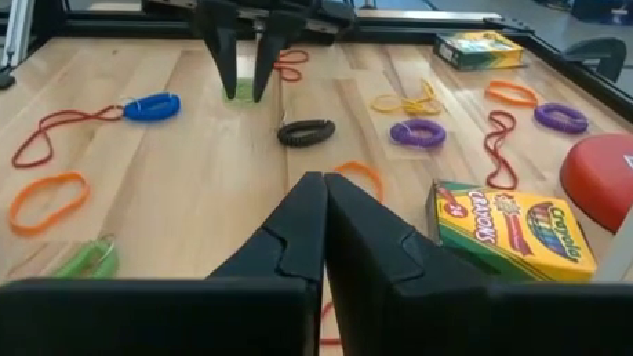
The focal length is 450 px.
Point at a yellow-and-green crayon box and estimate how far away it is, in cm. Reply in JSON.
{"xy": [509, 229], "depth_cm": 30.0}
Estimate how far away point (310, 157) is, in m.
0.411
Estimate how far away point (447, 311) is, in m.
0.044
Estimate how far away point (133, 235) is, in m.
0.320
